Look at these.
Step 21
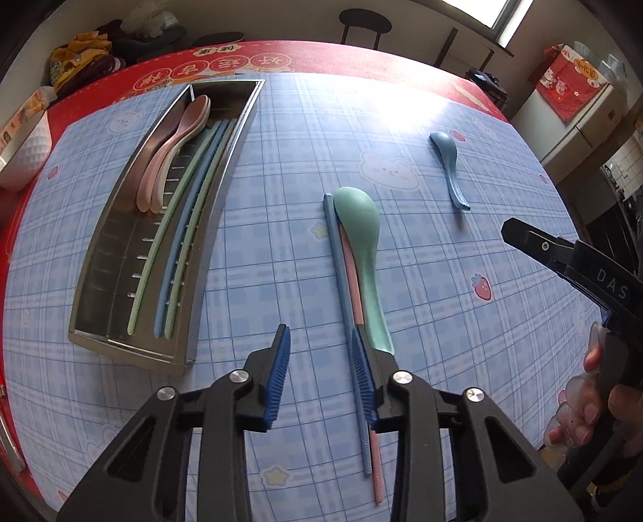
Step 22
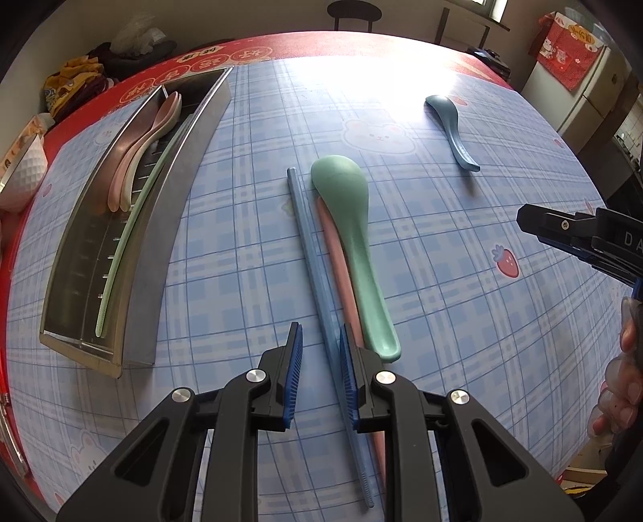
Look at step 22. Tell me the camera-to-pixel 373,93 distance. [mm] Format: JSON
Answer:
{"result_mm": 229}
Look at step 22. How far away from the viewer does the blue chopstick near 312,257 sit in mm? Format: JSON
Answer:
{"result_mm": 144}
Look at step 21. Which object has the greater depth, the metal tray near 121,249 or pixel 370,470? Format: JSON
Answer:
{"result": "metal tray near 121,249"}
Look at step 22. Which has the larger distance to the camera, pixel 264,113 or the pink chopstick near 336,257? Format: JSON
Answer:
{"result": "pixel 264,113"}
